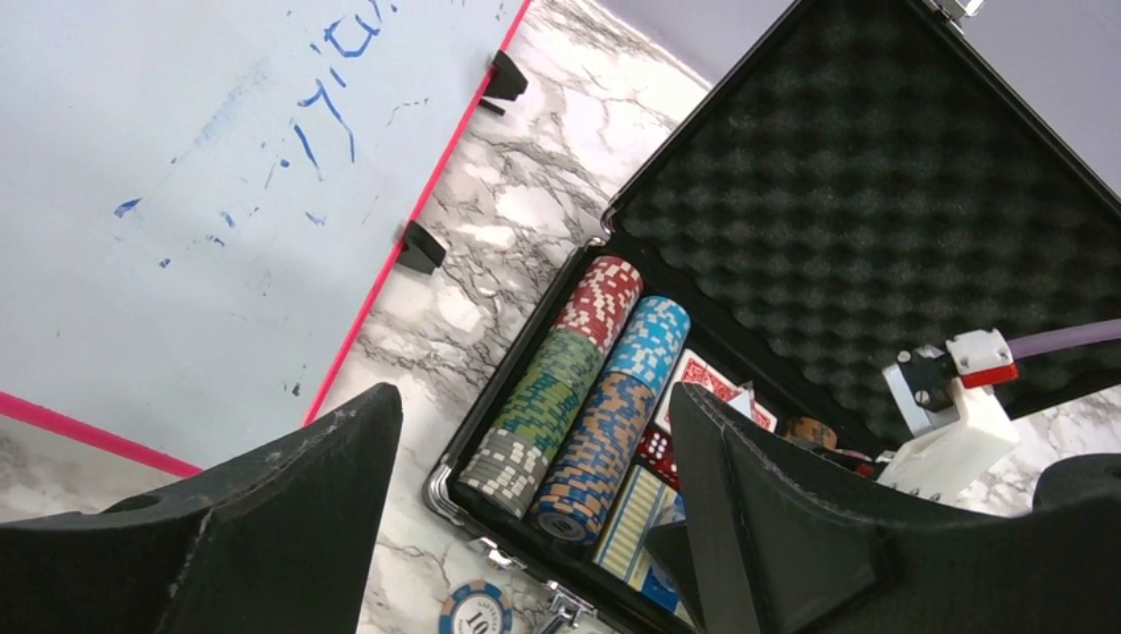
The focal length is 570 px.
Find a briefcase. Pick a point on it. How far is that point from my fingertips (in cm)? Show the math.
Where the fingertips would meet: at (537, 396), depth ≈ 14.9 cm
Briefcase: at (862, 217), depth ≈ 33.8 cm
Forward = object depth − fingertip depth = 33.8 − 14.9 = 18.9 cm
Right of the fingertips ≈ 18.4 cm
Down from the fingertips ≈ -8.2 cm
Distance = √(forward² + right² + down²) = √(18.9² + 18.4² + (-8.2)²) = 27.6 cm
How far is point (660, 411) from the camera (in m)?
0.379
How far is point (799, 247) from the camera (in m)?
0.364
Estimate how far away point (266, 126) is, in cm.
23.8
